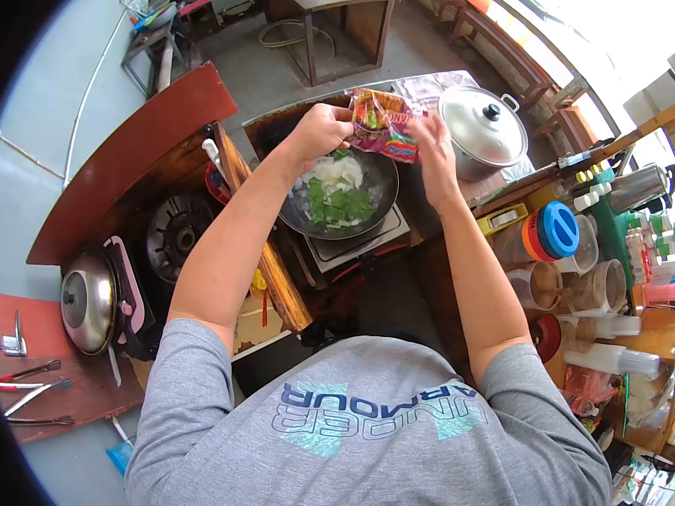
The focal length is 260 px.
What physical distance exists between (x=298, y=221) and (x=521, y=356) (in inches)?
21.58

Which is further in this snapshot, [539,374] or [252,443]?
[539,374]

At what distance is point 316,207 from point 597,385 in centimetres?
109.5

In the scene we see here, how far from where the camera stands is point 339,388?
0.28 m

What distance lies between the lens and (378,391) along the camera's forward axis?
28.3 centimetres

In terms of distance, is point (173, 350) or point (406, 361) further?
point (406, 361)

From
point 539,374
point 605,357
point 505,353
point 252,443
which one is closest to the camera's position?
point 252,443

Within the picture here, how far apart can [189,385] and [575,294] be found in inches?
37.53

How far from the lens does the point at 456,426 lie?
0.18 m

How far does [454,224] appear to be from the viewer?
0.34m

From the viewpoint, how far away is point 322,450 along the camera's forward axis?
182 millimetres

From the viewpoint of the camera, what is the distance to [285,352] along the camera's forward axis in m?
1.03

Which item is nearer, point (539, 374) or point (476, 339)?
point (539, 374)

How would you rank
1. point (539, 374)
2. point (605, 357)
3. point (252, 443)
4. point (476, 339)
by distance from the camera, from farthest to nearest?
1. point (605, 357)
2. point (476, 339)
3. point (539, 374)
4. point (252, 443)

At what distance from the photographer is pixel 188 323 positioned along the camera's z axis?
26.4 centimetres

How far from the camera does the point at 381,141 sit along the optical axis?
0.35 m

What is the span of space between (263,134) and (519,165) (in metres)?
0.92

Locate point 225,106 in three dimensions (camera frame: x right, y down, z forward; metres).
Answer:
(-0.297, -0.369, 0.539)

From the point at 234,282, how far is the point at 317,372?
0.495ft

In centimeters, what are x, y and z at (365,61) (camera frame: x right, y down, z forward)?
(18.2, -166.9, 179.6)

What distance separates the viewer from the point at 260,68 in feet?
5.69

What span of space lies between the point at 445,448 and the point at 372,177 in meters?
0.62

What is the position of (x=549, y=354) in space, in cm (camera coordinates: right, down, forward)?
(67.3, 33.1, 58.1)
